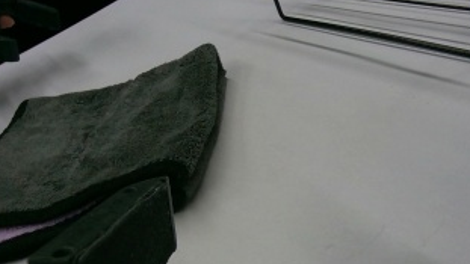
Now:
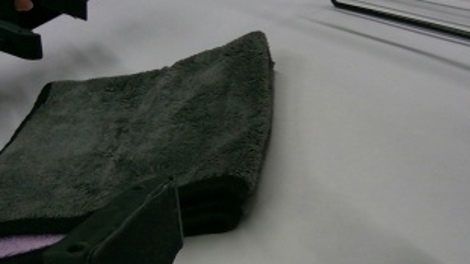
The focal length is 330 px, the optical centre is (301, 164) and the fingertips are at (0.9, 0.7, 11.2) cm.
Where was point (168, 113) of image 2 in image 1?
[128, 118]
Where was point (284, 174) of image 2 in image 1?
[227, 162]
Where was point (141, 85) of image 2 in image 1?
[108, 96]
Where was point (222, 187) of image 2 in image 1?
[162, 169]
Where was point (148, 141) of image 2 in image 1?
[110, 141]
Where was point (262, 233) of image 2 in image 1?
[205, 211]
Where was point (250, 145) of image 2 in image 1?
[191, 136]
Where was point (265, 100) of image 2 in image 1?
[210, 101]
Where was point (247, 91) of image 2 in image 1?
[196, 94]
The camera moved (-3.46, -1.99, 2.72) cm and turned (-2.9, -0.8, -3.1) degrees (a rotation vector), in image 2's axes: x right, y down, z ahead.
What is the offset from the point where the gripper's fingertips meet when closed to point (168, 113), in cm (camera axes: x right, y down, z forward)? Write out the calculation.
Same point in image 1: (128, 118)
Lens distortion: small
With the camera's turn undone = (128, 118) rotated by (2.9, 0.8, 3.1) degrees = (135, 92)
Parallax in x = 135 - 168 = -33 px
Pixels from centre = 135 - 301 = -166 px
Depth = (focal length · move right - pixels from centre · move ahead) / parallax = (330 · (-3.46) - (-166) · 2.72) / (-33) = (-1141.8 - (-451.52)) / (-33) = -690.28 / (-33) = 20.9 cm
Right of the camera = (x - centre x) · depth / focal length = (168 - 301) · 20.9 / 330 = -8.4 cm
Down from the camera = (y - centre y) · depth / focal length = (113 - 164) · 20.9 / 330 = -3.2 cm
Offset = (right, down, depth) - fingertips = (-8.4, -3.2, 20.9) - (0.9, 0.7, 11.2) = (-9.3, -3.9, 9.7) cm
Between the fingers? no
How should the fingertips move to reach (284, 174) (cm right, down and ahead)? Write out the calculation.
Same point in image 1: (227, 162)
Lens distortion: small
With the camera's turn undone = (227, 162) rotated by (2.9, 0.8, 3.1) degrees = (232, 141)
Parallax in x = 232 - 284 = -52 px
Pixels from centre = 232 - 301 = -69 px
Depth = (focal length · move right - pixels from centre · move ahead) / parallax = (330 · (-3.46) - (-69) · 2.72) / (-52) = (-1141.8 - (-187.68)) / (-52) = -954.12 / (-52) = 18.3 cm
Right of the camera = (x - centre x) · depth / focal length = (284 - 301) · 18.3 / 330 = -0.9 cm
Down from the camera = (y - centre y) · depth / focal length = (174 - 164) · 18.3 / 330 = 0.6 cm
Offset = (right, down, depth) - fingertips = (-0.9, 0.6, 18.3) - (0.9, 0.7, 11.2) = (-1.8, -0.1, 7.1) cm
Between the fingers? no
